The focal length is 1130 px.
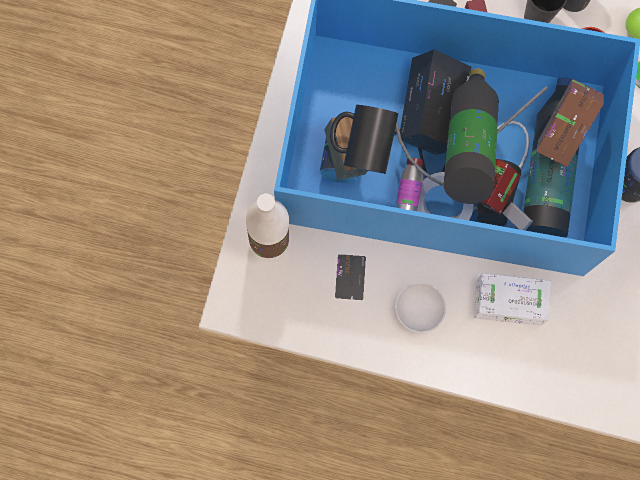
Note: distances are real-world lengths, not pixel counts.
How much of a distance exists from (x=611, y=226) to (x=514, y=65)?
43.0 cm

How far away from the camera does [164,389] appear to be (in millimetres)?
3011

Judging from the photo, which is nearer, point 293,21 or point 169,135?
point 293,21

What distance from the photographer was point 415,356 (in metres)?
2.126

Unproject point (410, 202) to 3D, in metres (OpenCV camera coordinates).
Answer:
(0.168, -0.070, 2.105)

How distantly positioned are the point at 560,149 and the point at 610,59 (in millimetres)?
222

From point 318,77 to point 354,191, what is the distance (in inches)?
9.64

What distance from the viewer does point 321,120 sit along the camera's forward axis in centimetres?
222.6

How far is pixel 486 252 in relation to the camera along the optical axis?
6.963 ft

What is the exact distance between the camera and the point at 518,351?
2133 mm

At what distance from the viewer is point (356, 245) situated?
2.173 meters

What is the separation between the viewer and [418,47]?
223.5 cm

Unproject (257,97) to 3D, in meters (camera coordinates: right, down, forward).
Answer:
(-0.177, -0.404, 3.206)

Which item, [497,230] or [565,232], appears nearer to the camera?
[497,230]

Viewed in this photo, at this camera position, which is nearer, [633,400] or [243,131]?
[633,400]

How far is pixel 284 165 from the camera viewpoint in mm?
2003

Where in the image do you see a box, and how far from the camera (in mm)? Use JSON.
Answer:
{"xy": [570, 122], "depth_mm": 2032}

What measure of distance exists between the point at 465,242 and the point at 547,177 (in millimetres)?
205
